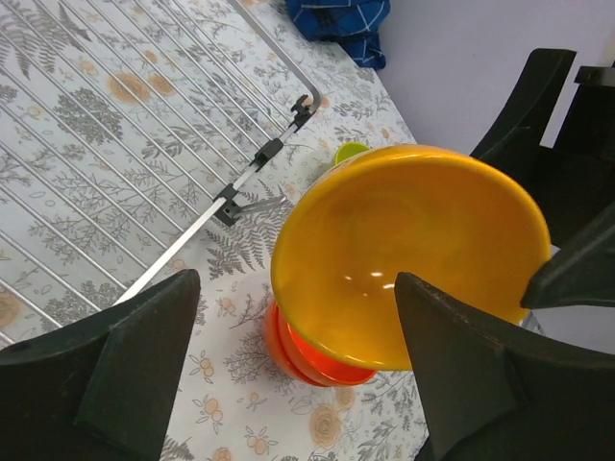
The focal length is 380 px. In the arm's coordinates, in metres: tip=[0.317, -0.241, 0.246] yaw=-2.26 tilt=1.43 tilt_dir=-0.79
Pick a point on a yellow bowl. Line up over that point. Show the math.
Yellow bowl: pixel (432, 213)
Spot straight below the gripper: (276, 290)
Gap right in the image ≈ 0.062 m
Gap up in the image ≈ 0.041 m
Image right, in the arm's axes = (cos(yaw), sin(yaw)) = (cos(-2.26), sin(-2.26)) = (-0.636, -0.772)
Image up, in the arm's axes = (-sin(yaw), cos(yaw)) = (0.772, -0.636)
Move = gap right × image right + gap up × image up = 0.062 × (-0.636, -0.772) + 0.041 × (0.772, -0.636) = (-0.008, -0.074) m
Goal = tip + move = (0.317, -0.241) + (-0.008, -0.074) = (0.309, -0.315) m
Length of the move = √((-0.008)² + (-0.074)²) = 0.074 m
Lined up to begin with (within 0.02 m)? 0.074 ≥ 0.02, so no
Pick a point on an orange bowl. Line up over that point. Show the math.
Orange bowl: pixel (314, 369)
Spot straight below the gripper: (276, 290)
Gap right in the image ≈ 0.118 m
Gap up in the image ≈ -0.002 m
Image right, in the arm's axes = (cos(yaw), sin(yaw)) = (cos(-2.26), sin(-2.26)) = (-0.636, -0.772)
Image up, in the arm's axes = (-sin(yaw), cos(yaw)) = (0.772, -0.636)
Move = gap right × image right + gap up × image up = 0.118 × (-0.636, -0.772) + (-0.002) × (0.772, -0.636) = (-0.077, -0.090) m
Goal = tip + move = (0.317, -0.241) + (-0.077, -0.090) = (0.240, -0.331) m
Length of the move = √((-0.077)² + (-0.090)²) = 0.118 m
Lined up to begin with (within 0.02 m)? 0.118 ≥ 0.02, so no
